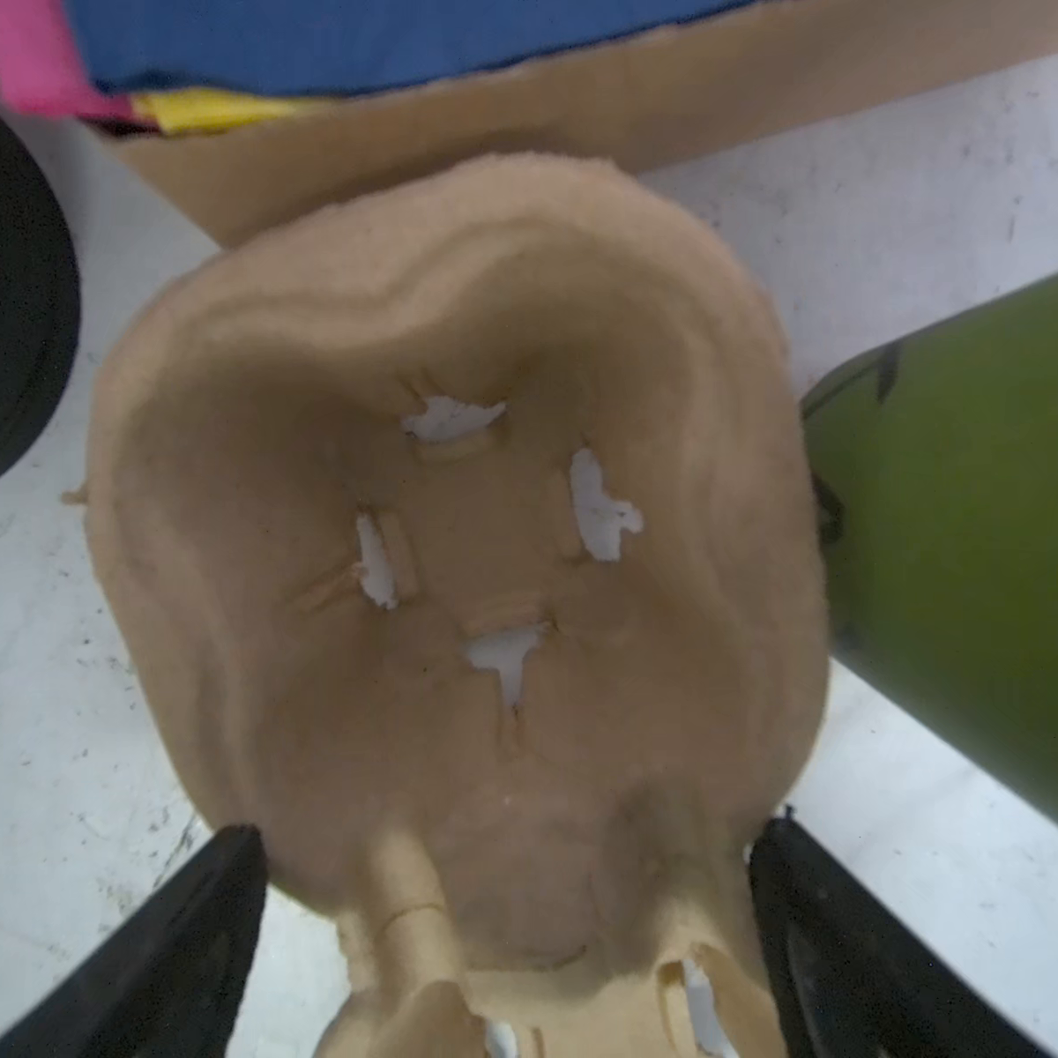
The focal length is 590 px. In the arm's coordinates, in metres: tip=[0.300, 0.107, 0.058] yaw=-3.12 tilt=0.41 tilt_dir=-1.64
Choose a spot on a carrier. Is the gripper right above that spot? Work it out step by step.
Carrier: at (460, 548)
Where the gripper would land: (496, 733)
Error right in the picture: about -0.009 m
Error up in the picture: about 0.043 m
Picture right, in the arm's axes = (cos(yaw), sin(yaw)) = (cos(-3.12), sin(-3.12)) = (-1.000, -0.022)
Picture up, in the arm's axes = (-sin(yaw), cos(yaw)) = (0.022, -1.000)
Move = error right * picture right + error up * picture up = -0.009 * (-1.000, -0.022) + 0.043 * (0.022, -1.000) = (0.010, -0.043) m
Target = tip + move = (0.300, 0.107) + (0.010, -0.043) = (0.310, 0.064) m
Distance to move = sqrt(0.010^2 + (-0.043)^2) = 0.044 m
Lined up (within 0.02 m)? 0.044 >= 0.02, so no
